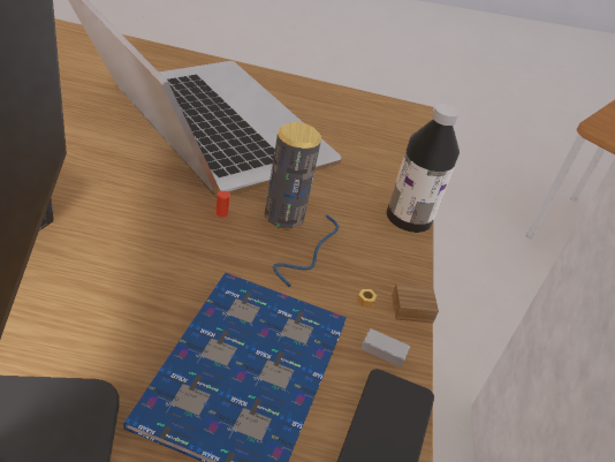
Operator: how much behind the book located at <240, 380> is the can located at <291, 174>
(in mm)
Robot: 142
Operator: Need the farther of pixel <255, 294> and pixel <612, 285> from the camera.
Robot: pixel <612, 285>
Operator: Depth check: is pixel <245, 80> in front of pixel <430, 160> from the camera's point of view?
Robot: nope
Operator: What distance is pixel <93, 365> from the camera at? (in mm)
Robot: 633
Operator: What distance separates the bottle located at <425, 172> from the camera? (in mm)
Robot: 816
Operator: Find out if the block located at <415, 303> is farther than 300 millimetres from the camera
Robot: yep
Operator: In this picture, how far from the camera is pixel <77, 423>? (in mm)
Robot: 573
